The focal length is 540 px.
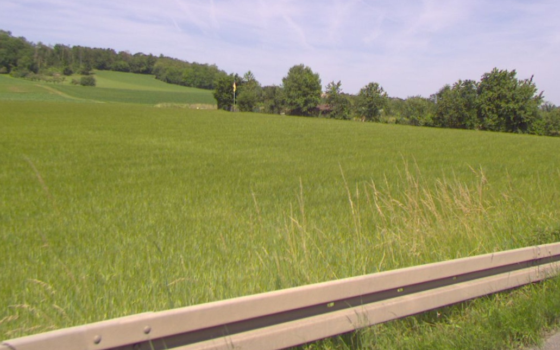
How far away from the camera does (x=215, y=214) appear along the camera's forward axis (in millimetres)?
13653

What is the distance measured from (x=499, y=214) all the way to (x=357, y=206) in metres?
4.03

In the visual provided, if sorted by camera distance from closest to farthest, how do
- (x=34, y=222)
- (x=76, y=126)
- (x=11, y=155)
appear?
(x=34, y=222) < (x=11, y=155) < (x=76, y=126)

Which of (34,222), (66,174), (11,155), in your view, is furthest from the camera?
(11,155)

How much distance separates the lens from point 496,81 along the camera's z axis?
7598cm

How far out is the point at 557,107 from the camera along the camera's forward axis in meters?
73.4

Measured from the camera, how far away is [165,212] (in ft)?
44.8

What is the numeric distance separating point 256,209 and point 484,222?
5907 millimetres

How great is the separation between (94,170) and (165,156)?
5.37m

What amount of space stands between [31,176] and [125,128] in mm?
21162

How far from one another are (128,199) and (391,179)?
392 inches

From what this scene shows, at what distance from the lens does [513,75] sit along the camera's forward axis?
76.0 metres

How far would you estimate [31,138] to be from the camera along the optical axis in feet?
98.8

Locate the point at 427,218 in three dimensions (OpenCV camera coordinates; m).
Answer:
(3.75, 1.04, 13.86)

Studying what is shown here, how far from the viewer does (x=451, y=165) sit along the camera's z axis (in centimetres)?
2594

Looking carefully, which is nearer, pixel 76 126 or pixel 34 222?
pixel 34 222

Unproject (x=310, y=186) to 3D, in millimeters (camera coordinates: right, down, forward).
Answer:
(1032, 342, 17821)

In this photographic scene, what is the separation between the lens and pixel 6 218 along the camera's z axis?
12410mm

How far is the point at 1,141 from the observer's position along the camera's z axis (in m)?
27.3

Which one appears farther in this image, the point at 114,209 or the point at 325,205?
the point at 325,205

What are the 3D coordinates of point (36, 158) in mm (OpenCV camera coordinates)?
(-10105, -688, 22436)

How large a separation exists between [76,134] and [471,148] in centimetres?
2563

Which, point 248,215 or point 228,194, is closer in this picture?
point 248,215
